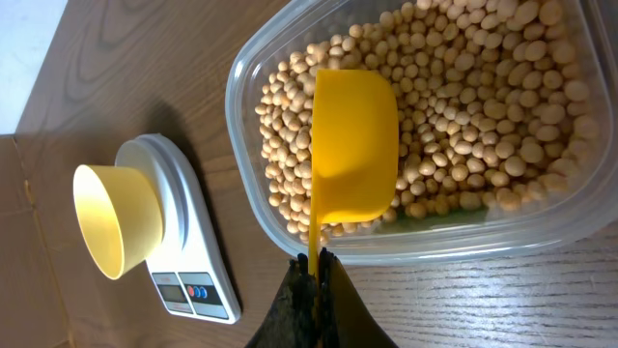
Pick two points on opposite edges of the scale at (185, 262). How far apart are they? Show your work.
Actual size: about 21.6 cm
Opposite edges: (143, 135), (204, 319)
Apparent size = sqrt((204 - 143)^2 + (319 - 135)^2) = 194 px
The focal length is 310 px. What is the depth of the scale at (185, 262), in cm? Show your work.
Distance from the camera = focal length * actual size / apparent size = 310 * 21.6 / 194 = 34.5 cm
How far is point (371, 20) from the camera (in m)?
0.145
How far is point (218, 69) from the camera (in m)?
0.284
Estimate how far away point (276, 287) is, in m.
0.290
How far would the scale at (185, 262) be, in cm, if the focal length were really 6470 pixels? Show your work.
Distance from the camera = focal length * actual size / apparent size = 6470 * 21.6 / 194 = 720.4 cm
